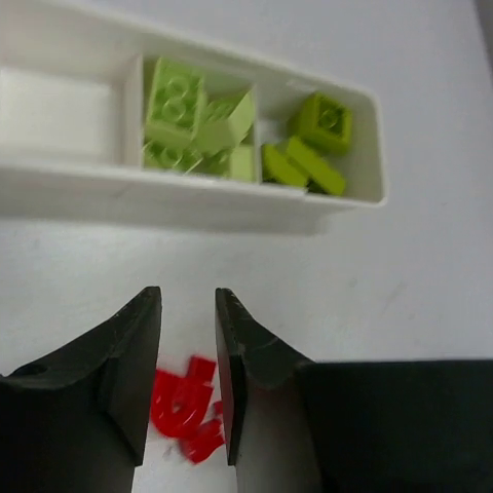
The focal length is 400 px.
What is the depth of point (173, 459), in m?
0.270
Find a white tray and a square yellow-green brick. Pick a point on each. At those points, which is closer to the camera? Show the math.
White tray: pixel (54, 120), depth ≈ 25.8 cm
Square yellow-green brick: pixel (321, 122), depth ≈ 31.1 cm
Comparison: 25.8 < 31.1
Closer: white tray
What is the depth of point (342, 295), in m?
0.360
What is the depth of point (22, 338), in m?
0.237
